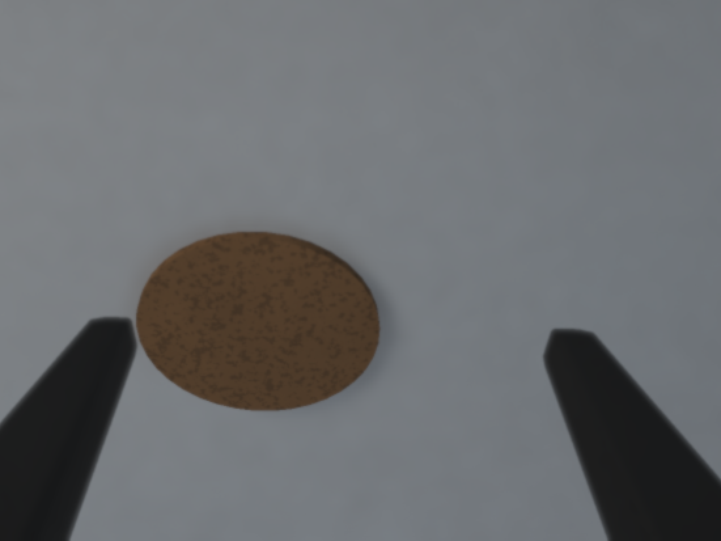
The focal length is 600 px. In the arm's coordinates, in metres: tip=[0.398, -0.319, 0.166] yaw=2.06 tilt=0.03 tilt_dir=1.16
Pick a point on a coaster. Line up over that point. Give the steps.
Coaster: pixel (258, 321)
Where the gripper would land: (331, 98)
Offset right in the image ~ -0.024 m
Offset up in the image ~ -0.086 m
Image right, in the arm's axes = (cos(yaw), sin(yaw)) = (cos(2.06), sin(2.06)) = (-0.470, 0.883)
Image up, in the arm's axes = (-sin(yaw), cos(yaw)) = (-0.883, -0.470)
Move = offset right * image right + offset up * image up = -0.024 * (-0.470, 0.883) + (-0.086) * (-0.883, -0.470) = (0.087, 0.019) m
New position = tip + move = (0.398, -0.319) + (0.087, 0.019) = (0.485, -0.300) m
Distance to move = sqrt(0.087**2 + 0.019**2) = 0.089 m
Lined up before the move (within 0.02 m)? 0.089 >= 0.02, so no
